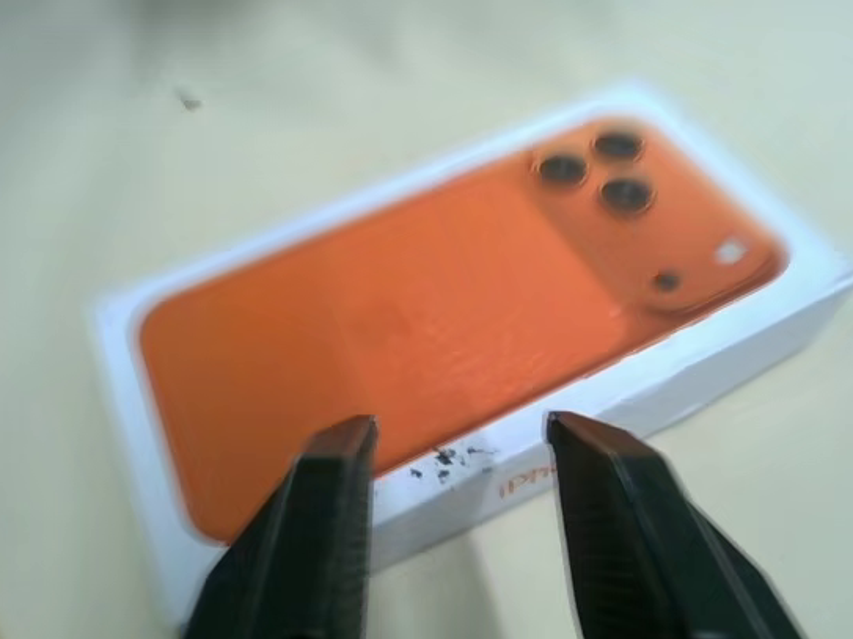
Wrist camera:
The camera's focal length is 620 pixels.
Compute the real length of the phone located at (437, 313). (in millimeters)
145
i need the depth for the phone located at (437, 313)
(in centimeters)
14.3
